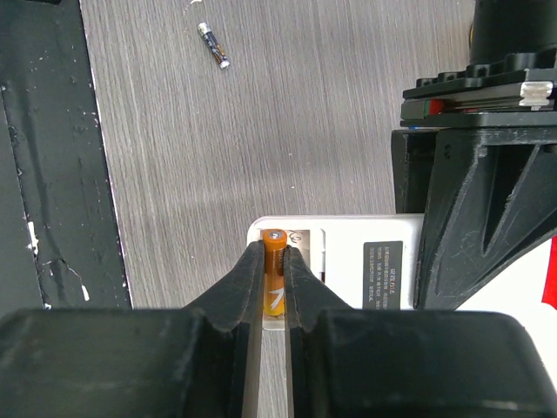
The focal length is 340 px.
Of the pair the orange battery at <274, 266> and the spot at <202, 223>, the one farther out is the spot at <202, 223>.
In this image, the depth of the spot at <118, 139> is roughly 284 millimeters.
Straight-line distance, the spot at <137, 40> to the spot at <217, 124>: 96 millimeters.
From where the picture was taken, the spot at <171, 84> is about 302 millimeters away.
